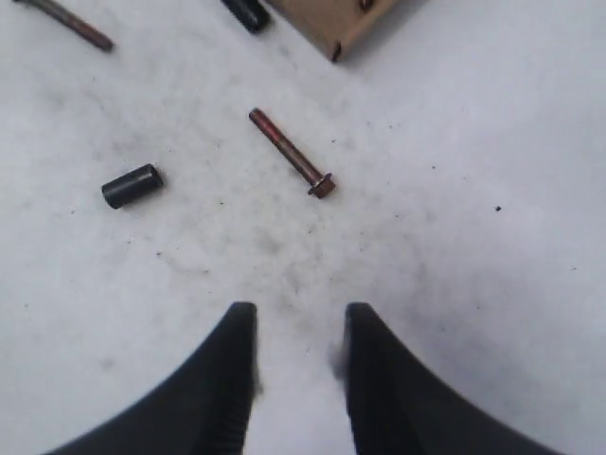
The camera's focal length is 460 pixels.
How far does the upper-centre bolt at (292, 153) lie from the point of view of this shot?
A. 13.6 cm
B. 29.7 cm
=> B. 29.7 cm
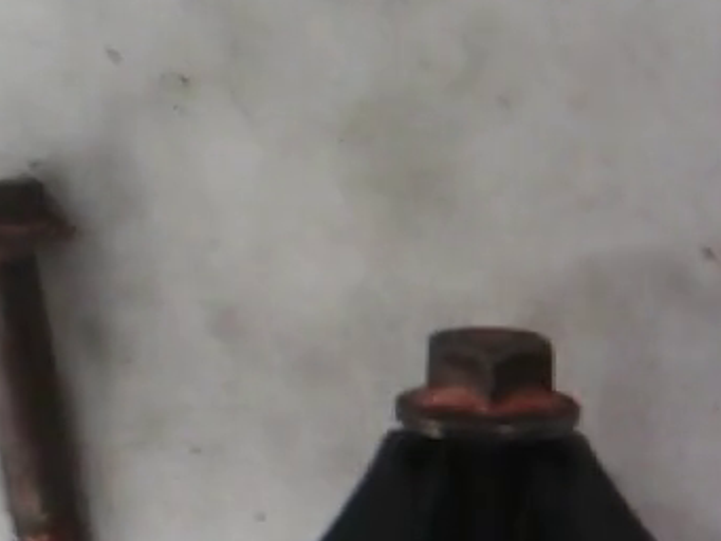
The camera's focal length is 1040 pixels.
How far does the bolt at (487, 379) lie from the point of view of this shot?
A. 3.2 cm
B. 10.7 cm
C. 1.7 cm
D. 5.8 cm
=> B. 10.7 cm
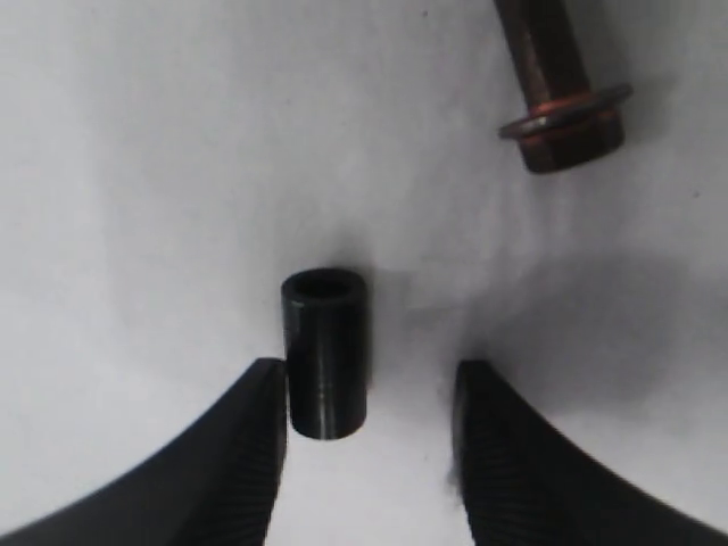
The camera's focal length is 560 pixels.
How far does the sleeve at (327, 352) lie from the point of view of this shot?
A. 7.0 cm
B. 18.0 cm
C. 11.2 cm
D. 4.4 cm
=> C. 11.2 cm
